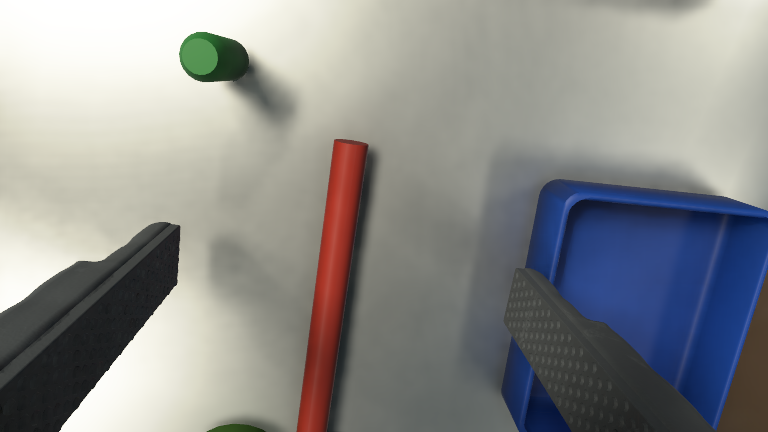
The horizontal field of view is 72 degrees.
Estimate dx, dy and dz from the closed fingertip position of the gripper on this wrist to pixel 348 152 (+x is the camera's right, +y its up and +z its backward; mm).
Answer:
(0, 48, 0)

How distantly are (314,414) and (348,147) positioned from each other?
0.120m

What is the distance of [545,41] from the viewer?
0.702ft

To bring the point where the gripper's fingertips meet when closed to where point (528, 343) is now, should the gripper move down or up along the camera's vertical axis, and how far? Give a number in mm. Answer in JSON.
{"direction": "down", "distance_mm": 22}

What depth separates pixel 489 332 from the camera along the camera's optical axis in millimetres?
247

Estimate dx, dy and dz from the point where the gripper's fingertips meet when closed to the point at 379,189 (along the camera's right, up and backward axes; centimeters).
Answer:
(1.2, 3.4, -1.9)

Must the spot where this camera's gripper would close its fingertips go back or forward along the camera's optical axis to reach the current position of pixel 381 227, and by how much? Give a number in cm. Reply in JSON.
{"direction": "forward", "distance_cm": 2.4}

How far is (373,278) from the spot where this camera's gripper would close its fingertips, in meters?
0.031

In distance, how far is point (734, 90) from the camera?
224 mm

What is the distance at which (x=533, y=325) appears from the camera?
0.184 m

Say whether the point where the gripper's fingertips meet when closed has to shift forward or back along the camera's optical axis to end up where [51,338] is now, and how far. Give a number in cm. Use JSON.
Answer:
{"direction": "back", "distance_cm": 9.4}

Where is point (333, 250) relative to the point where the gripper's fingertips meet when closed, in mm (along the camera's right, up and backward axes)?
(-7, 9, -11)

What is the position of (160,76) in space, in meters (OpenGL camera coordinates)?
(-0.088, 0.055, -0.208)

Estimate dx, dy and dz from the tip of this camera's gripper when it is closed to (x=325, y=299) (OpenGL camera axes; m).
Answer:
(-0.011, -0.012, -0.016)

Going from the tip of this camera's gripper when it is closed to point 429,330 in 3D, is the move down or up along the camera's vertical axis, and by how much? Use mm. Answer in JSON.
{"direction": "down", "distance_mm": 30}

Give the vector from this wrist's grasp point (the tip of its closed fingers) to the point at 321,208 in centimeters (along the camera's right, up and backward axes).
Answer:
(-1.3, 2.6, -2.0)

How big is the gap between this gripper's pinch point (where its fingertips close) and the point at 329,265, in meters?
0.016

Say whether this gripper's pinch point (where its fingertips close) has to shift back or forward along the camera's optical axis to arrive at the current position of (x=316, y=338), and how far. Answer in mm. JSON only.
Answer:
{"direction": "forward", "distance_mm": 21}
